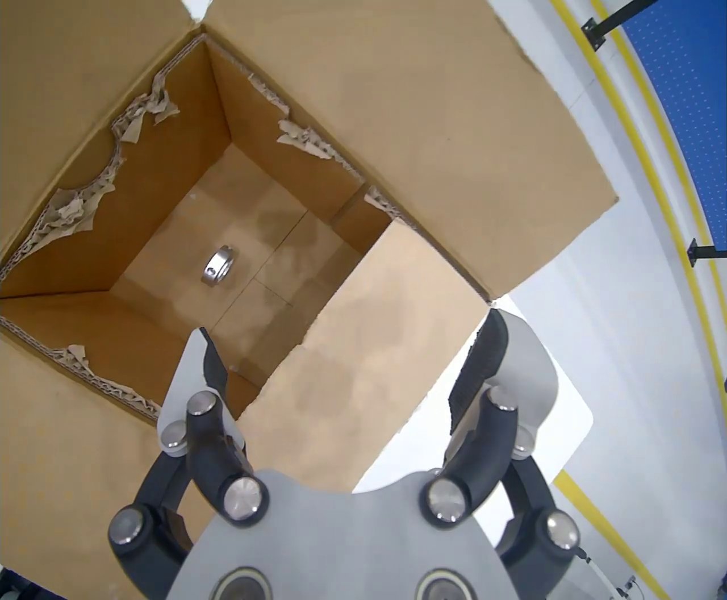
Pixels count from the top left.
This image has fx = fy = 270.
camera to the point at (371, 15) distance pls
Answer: approximately 6.6 in
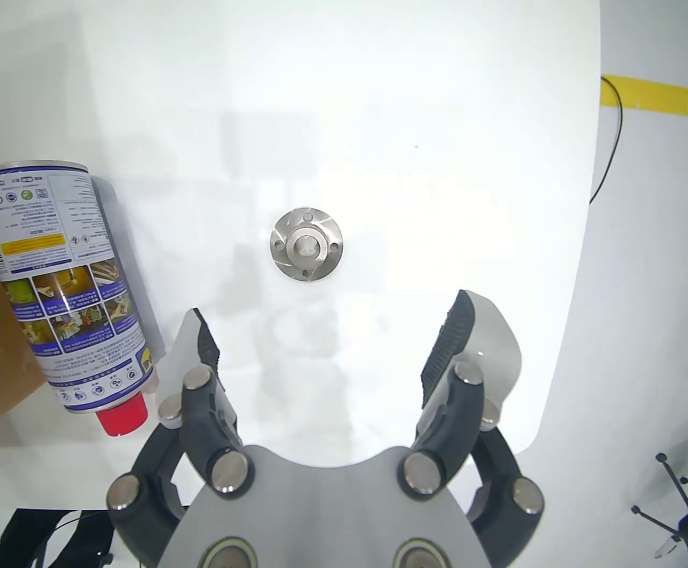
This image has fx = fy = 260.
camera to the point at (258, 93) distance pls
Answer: approximately 6.9 in
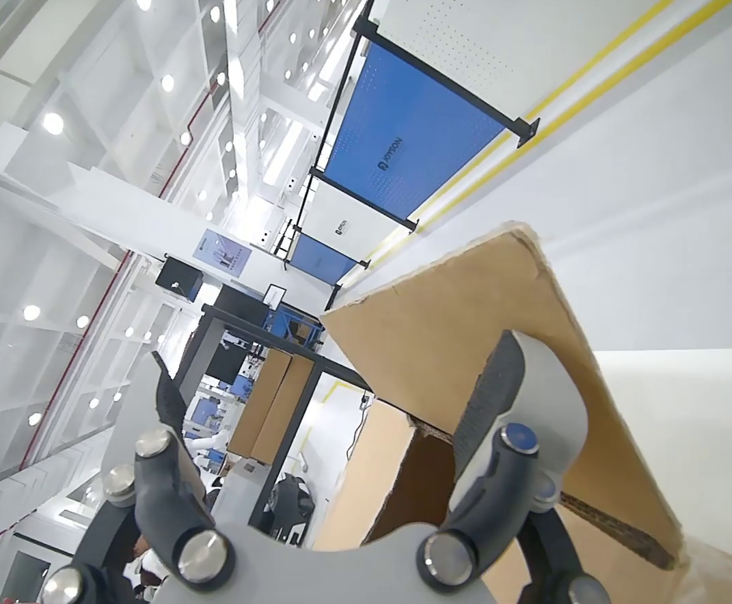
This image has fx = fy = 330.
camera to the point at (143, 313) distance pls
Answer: approximately 194.1 in
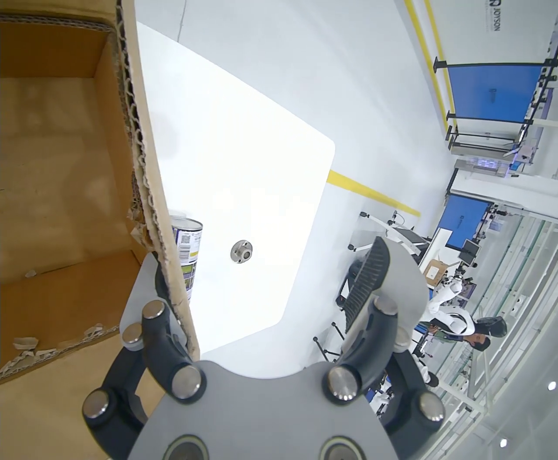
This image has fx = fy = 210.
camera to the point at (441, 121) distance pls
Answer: approximately 127.7 in
